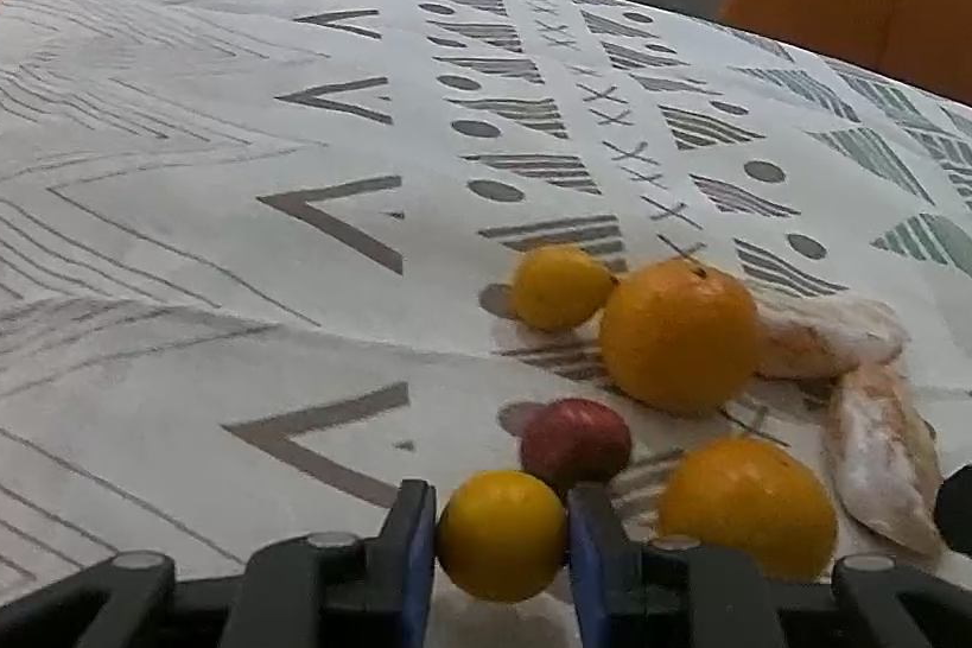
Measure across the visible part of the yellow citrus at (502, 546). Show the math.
Real span ~ 2.2 cm
Endpoints: (502, 470), (502, 603)
Span in the image = 603 - 470 = 133 px
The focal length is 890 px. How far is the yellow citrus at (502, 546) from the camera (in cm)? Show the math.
Depth = focal length * real span / span in the image = 890 * 2.2 / 133 = 14.7 cm
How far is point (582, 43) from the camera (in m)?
0.443
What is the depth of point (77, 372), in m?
0.186
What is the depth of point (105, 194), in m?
0.238
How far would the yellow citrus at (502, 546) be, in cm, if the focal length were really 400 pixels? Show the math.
Depth = focal length * real span / span in the image = 400 * 2.2 / 133 = 6.6 cm
